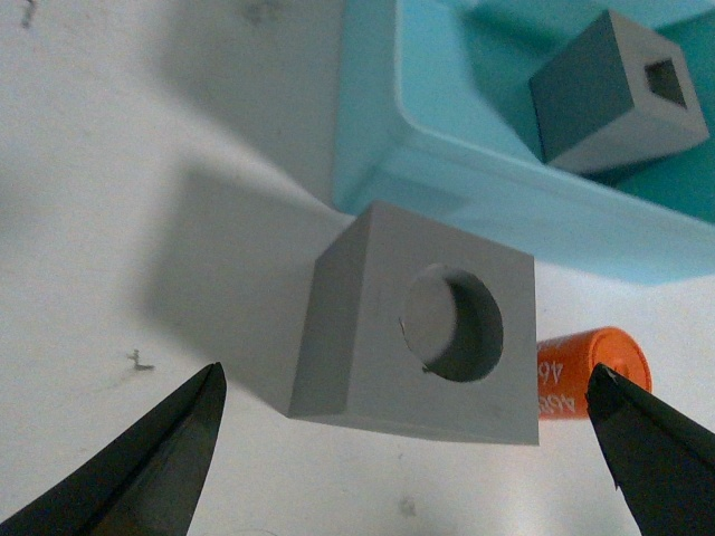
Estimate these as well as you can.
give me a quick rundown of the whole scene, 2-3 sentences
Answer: A grey block with a round hole sits on a pale, scuffed surface between two dark gripper fingers. Behind it is a light blue open container holding another grey block with a rectangular hole. An orange cylinder with printed text lies next to the right finger.
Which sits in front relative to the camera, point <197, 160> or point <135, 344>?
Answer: Point <135, 344> is the nearer one.
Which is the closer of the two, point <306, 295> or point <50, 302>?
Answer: Point <50, 302> is closer to the camera.
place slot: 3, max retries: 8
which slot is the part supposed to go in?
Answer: Slot 3
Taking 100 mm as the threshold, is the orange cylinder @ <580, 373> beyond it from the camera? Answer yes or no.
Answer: Yes.
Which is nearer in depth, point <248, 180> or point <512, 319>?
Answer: Point <512, 319> is the nearer one.
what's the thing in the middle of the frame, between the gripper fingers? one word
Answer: Block
